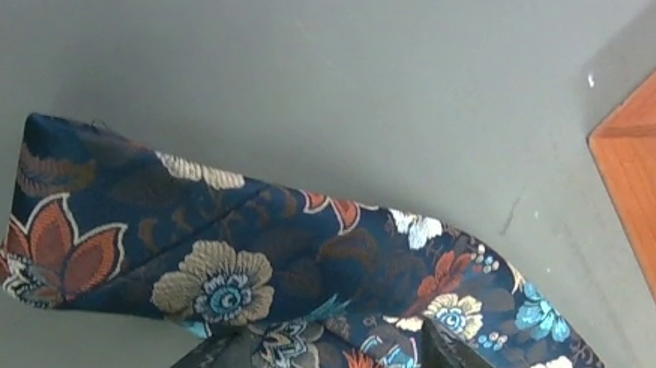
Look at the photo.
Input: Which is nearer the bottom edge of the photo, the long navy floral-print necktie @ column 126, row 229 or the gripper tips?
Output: the gripper tips
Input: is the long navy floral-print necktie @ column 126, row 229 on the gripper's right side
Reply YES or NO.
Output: NO
